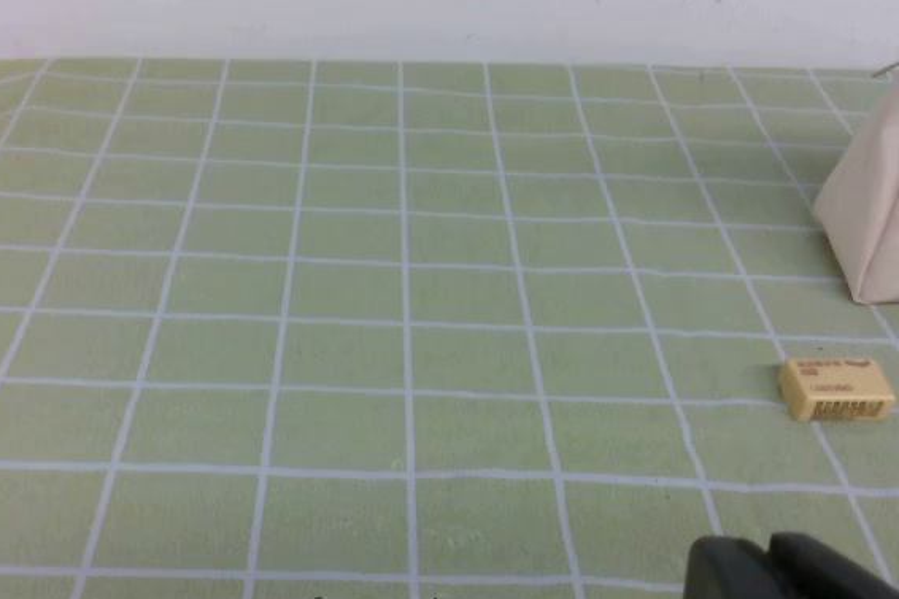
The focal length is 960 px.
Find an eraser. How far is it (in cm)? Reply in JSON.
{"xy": [823, 390], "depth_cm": 35.1}
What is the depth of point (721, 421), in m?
0.35
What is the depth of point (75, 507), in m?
0.31
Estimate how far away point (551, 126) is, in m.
0.53
